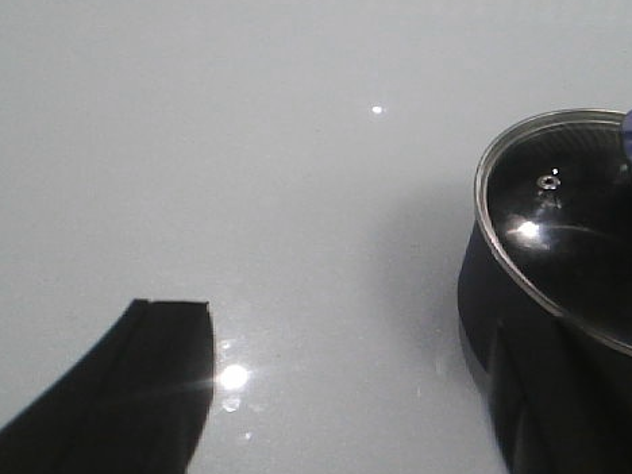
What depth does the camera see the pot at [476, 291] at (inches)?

13.8

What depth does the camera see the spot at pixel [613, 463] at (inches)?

3.4

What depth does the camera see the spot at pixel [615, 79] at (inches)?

23.2

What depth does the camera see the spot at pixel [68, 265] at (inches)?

16.3

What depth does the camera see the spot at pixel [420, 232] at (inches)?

17.5

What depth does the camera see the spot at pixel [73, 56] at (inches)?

22.2

